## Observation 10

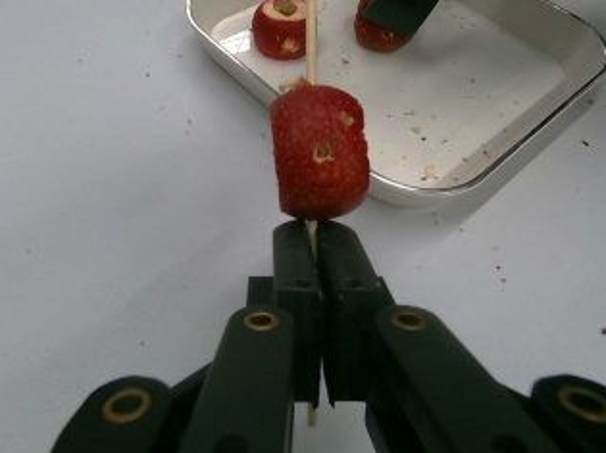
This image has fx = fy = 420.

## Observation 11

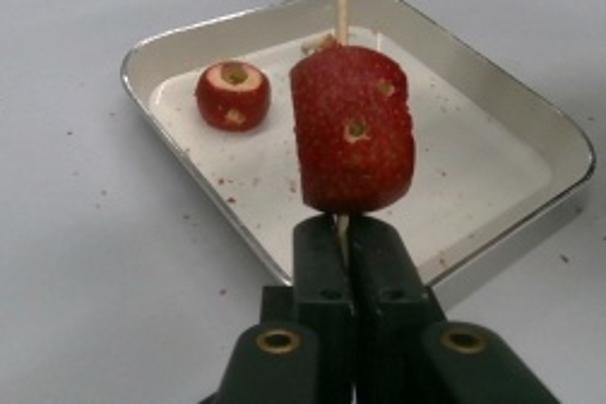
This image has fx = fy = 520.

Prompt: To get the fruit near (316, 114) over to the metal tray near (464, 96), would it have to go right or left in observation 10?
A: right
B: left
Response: A

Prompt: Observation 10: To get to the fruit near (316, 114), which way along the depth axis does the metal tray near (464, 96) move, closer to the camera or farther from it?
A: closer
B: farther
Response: A

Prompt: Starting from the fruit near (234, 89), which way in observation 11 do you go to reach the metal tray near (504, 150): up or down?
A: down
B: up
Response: A

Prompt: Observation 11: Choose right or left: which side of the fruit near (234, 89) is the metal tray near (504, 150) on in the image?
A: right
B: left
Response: A

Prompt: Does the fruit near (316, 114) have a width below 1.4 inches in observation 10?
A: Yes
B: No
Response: A

